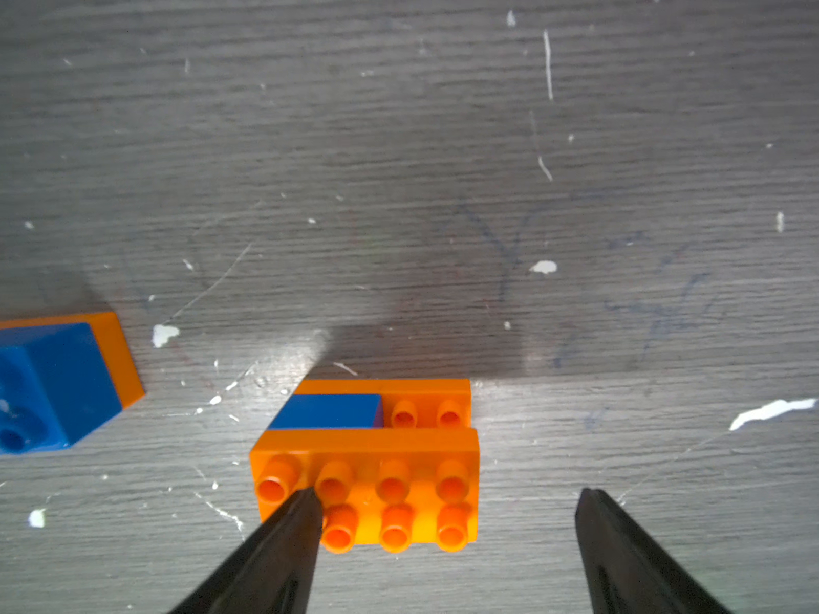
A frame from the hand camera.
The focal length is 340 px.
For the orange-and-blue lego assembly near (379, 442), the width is 0.059 m.
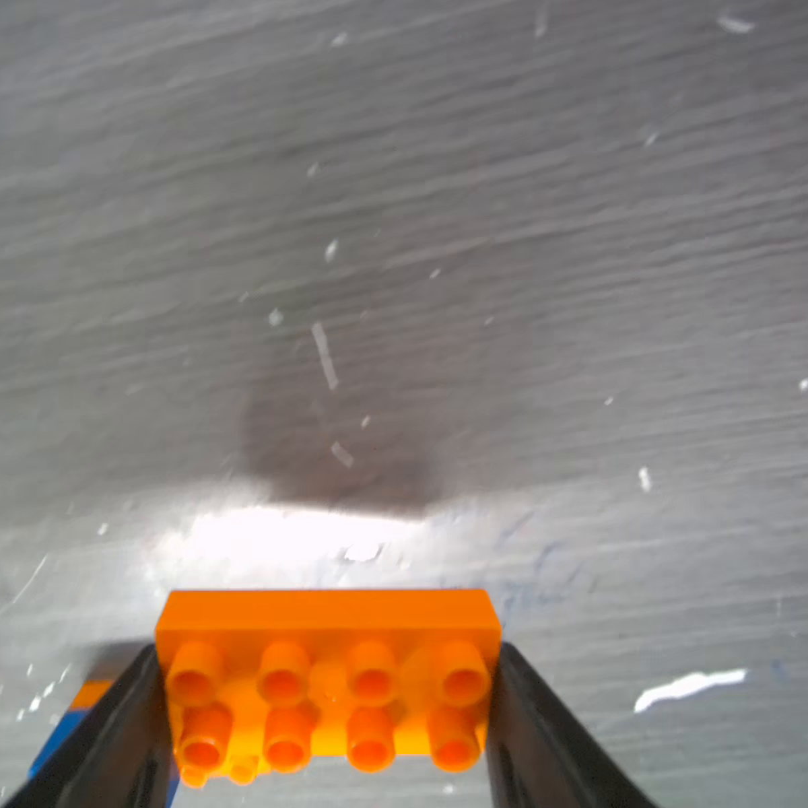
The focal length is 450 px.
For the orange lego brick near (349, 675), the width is 0.030 m.
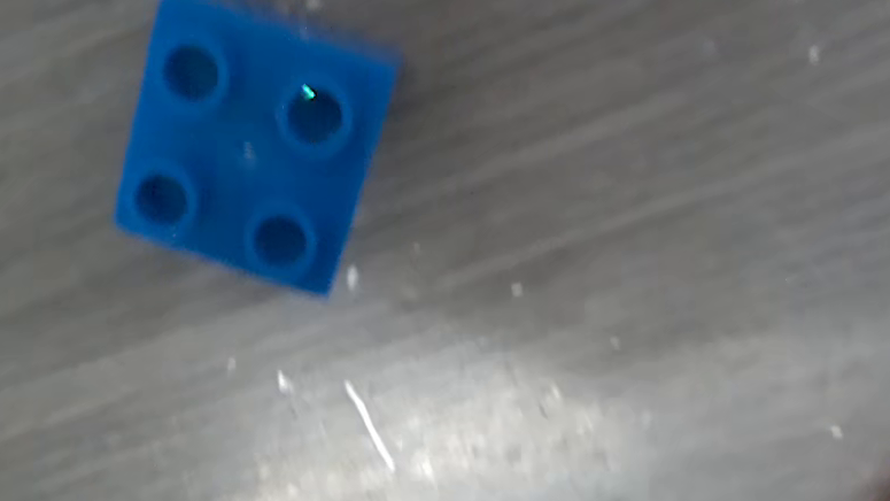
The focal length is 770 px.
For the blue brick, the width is 0.029 m.
